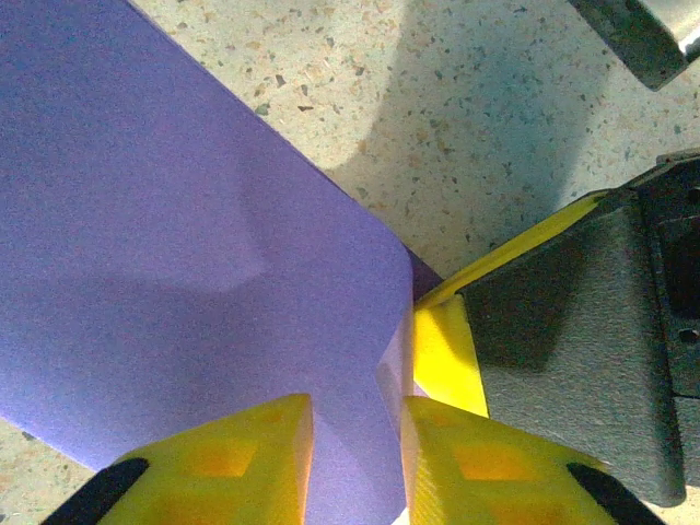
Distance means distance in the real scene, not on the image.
Point column 606, row 473 and point column 267, row 117 are 0.11 meters apart.
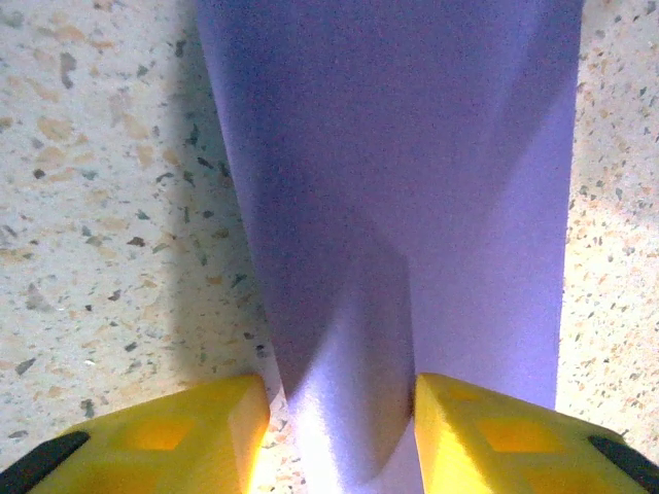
Point column 216, row 183 and point column 599, row 431 are 0.08 meters apart.
